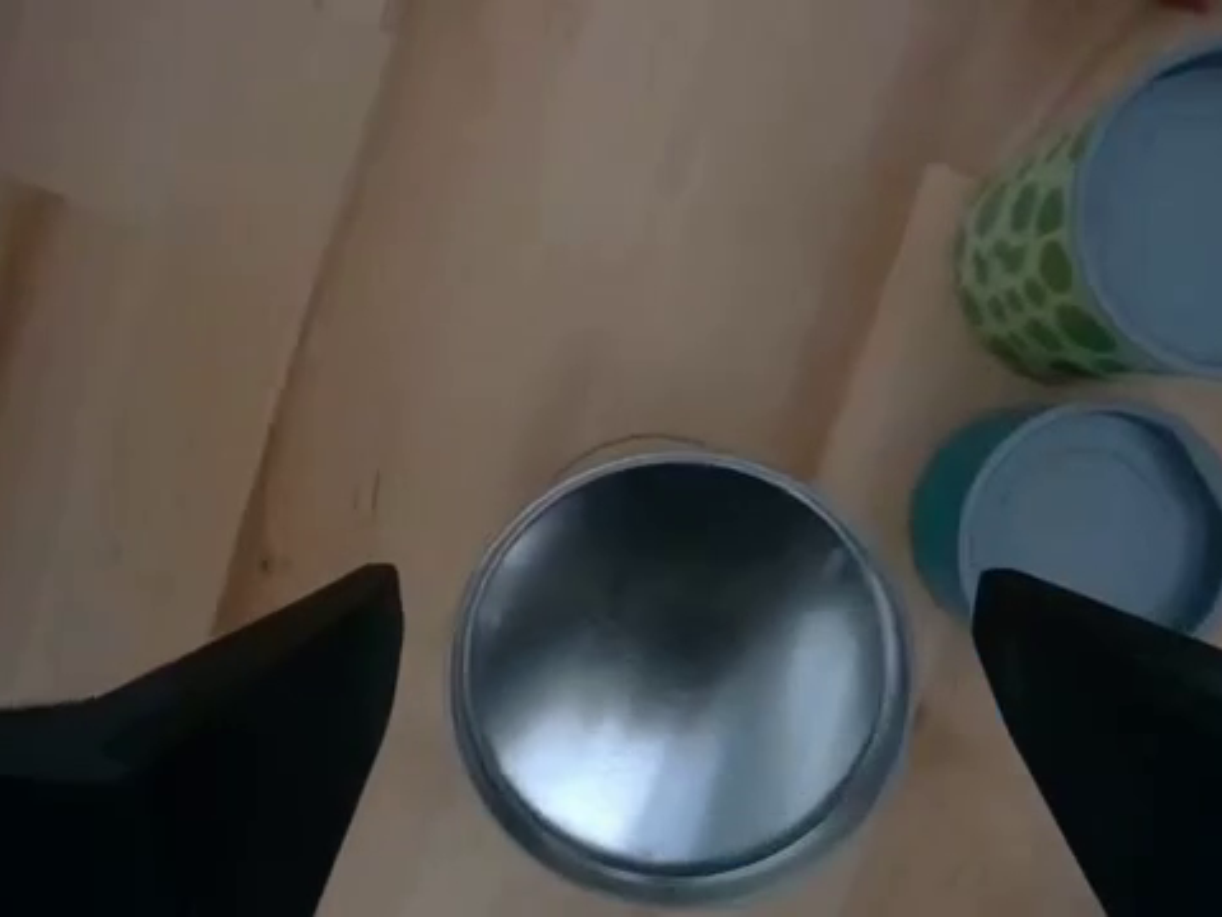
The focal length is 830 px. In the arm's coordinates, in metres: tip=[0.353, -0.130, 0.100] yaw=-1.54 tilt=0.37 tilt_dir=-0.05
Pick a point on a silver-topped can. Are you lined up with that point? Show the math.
Silver-topped can: at (675, 668)
Going straight down, the gripper lands at: (699, 602)
Gap right in the picture: about -0.003 m
Gap up in the picture: about -0.010 m
Picture right, in the arm's axes = (cos(yaw), sin(yaw)) = (cos(-1.54), sin(-1.54)) = (0.031, -1.000)
Picture up, in the arm's axes = (-sin(yaw), cos(yaw)) = (1.000, 0.031)
Move = gap right * picture right + gap up * picture up = -0.003 * (0.031, -1.000) + (-0.010) * (1.000, 0.031) = (-0.010, 0.003) m
Target = tip + move = (0.353, -0.130) + (-0.010, 0.003) = (0.343, -0.127) m
Length of the move = sqrt((-0.010)^2 + 0.003^2) = 0.010 m
Lined up (within 0.02 m)? 0.010 < 0.02, so yes
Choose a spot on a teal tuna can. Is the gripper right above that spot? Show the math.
Teal tuna can: at (1088, 513)
Going straight down, the gripper lands at: (699, 602)
Gap right in the picture: about 0.099 m
Gap up in the picture: about 0.009 m
Picture right, in the arm's axes = (cos(yaw), sin(yaw)) = (cos(-1.54), sin(-1.54)) = (0.031, -1.000)
Picture up, in the arm's axes = (-sin(yaw), cos(yaw)) = (1.000, 0.031)
Move = gap right * picture right + gap up * picture up = 0.099 * (0.031, -1.000) + 0.009 * (1.000, 0.031) = (0.012, -0.099) m
Target = tip + move = (0.353, -0.130) + (0.012, -0.099) = (0.365, -0.229) m
Length of the move = sqrt(0.012^2 + (-0.099)^2) = 0.100 m
Lined up (within 0.02 m)? 0.100 >= 0.02, so no
